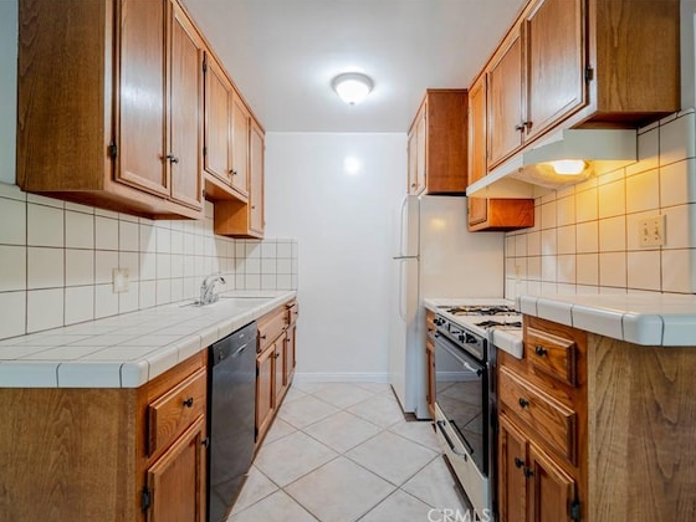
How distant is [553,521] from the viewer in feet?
3.00

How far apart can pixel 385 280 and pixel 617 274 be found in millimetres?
1947

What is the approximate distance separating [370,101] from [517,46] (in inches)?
43.6

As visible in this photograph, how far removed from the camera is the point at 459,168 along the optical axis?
2.38 m

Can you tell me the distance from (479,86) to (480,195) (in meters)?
0.73

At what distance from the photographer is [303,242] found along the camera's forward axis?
3167 millimetres

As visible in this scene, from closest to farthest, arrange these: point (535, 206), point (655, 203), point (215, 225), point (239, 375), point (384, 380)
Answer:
point (655, 203) → point (239, 375) → point (535, 206) → point (215, 225) → point (384, 380)

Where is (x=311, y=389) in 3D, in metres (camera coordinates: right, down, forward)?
(-0.32, 1.14, 2.98)

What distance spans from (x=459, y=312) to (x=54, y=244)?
1.81 m

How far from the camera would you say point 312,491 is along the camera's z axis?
1675mm

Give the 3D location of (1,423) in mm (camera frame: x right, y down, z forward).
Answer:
(-835, 392, 833)

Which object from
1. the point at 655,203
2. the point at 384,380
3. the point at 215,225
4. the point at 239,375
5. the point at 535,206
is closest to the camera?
the point at 655,203

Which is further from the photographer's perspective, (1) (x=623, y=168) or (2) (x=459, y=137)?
(2) (x=459, y=137)

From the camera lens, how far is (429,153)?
238 centimetres

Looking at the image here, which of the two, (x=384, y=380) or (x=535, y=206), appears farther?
(x=384, y=380)

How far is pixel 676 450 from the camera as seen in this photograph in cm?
75

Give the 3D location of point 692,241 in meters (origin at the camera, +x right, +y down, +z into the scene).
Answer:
(1.12, -0.06, 1.06)

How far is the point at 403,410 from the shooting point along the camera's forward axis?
8.14 ft

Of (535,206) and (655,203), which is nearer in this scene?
(655,203)

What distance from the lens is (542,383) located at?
991 mm

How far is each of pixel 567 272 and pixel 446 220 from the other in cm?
92

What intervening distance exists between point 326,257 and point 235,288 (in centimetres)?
87

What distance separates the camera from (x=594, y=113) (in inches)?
45.0
